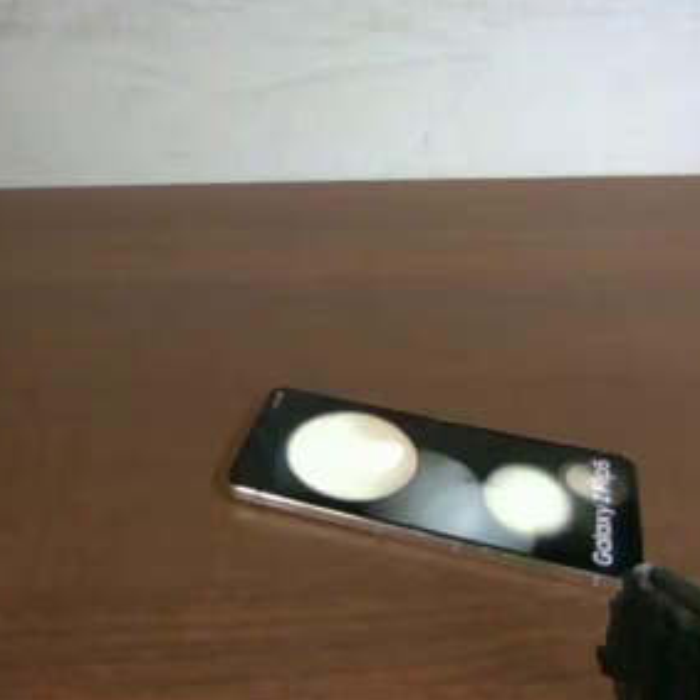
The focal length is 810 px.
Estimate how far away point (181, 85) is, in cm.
58.4
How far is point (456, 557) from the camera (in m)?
0.313
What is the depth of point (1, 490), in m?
0.349
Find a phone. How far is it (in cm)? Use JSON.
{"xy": [461, 488], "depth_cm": 33.4}
